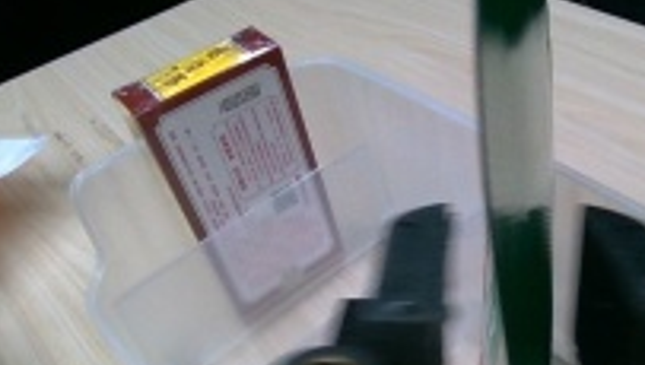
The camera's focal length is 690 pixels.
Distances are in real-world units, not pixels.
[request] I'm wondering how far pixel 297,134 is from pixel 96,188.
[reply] I'd say 8 centimetres.
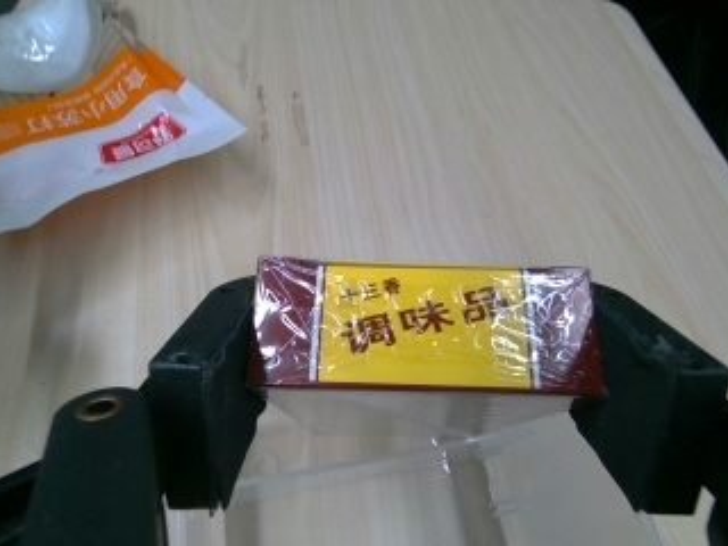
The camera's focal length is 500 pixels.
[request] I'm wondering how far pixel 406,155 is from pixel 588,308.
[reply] I'd say 27 centimetres.
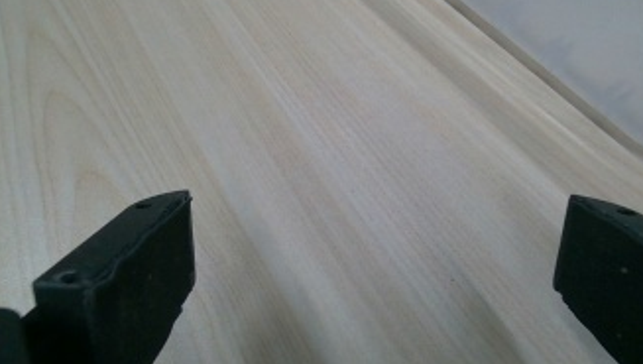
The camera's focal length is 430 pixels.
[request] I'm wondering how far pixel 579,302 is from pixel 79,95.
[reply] I'd say 18 centimetres.
